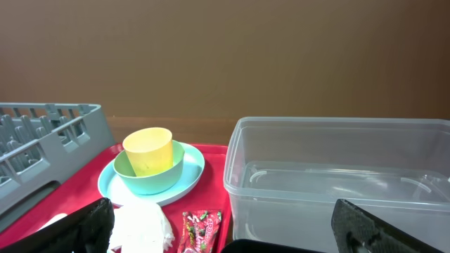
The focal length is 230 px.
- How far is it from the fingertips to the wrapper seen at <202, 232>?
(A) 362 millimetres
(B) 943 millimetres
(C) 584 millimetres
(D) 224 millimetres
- D
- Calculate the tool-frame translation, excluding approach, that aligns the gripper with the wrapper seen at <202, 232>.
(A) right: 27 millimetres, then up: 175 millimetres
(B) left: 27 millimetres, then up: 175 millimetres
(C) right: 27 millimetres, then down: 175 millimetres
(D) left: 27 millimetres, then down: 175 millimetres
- D
